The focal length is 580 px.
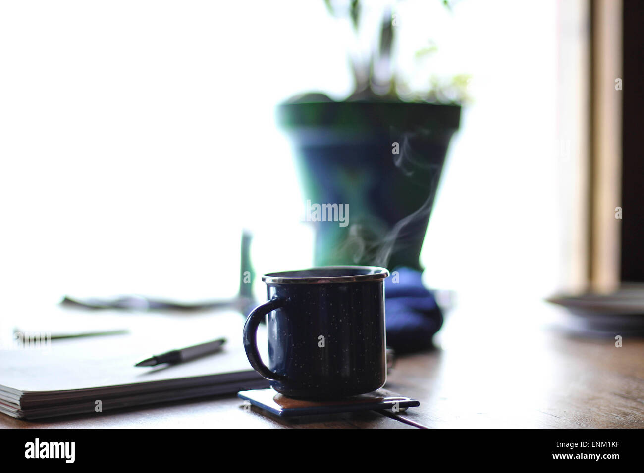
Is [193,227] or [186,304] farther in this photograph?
[193,227]

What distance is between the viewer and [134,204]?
1803 millimetres

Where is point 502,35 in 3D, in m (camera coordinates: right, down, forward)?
(0.70, -0.78, 2.25)

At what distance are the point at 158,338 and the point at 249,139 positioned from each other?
113 cm

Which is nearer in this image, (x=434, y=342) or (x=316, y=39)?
(x=434, y=342)

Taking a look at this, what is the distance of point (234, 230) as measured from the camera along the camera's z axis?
1.84m

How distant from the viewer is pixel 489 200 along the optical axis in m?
2.32

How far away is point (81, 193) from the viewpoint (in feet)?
5.77

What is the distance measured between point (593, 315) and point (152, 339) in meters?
0.62

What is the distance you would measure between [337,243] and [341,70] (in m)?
1.16

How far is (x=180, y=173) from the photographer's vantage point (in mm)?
1820

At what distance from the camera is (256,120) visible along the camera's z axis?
1778 millimetres

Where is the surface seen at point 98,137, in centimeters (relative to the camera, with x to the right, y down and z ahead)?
(-67, -30, 175)

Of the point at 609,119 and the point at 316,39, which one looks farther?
the point at 609,119

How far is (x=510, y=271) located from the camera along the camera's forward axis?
2.41 meters

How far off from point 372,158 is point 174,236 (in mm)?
1229

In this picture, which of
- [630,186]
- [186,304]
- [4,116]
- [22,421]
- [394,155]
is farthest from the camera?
[630,186]

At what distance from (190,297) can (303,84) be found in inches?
32.5

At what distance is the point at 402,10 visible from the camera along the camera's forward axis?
0.91m

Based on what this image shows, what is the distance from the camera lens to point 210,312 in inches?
43.5

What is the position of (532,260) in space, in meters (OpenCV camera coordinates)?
(0.89, 0.10, 2.46)

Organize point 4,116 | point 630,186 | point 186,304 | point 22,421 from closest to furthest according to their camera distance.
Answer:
1. point 22,421
2. point 186,304
3. point 4,116
4. point 630,186
